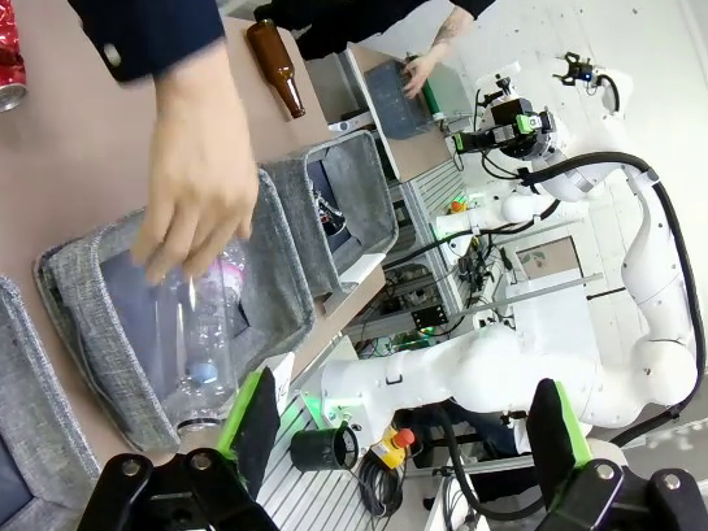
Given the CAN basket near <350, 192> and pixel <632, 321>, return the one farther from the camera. The more distant is pixel <632, 321>.
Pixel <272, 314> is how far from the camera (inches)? Depth: 23.7 in.
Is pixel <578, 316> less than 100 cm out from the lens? nope
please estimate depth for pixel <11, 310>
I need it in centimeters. Its depth is about 26.4 cm.
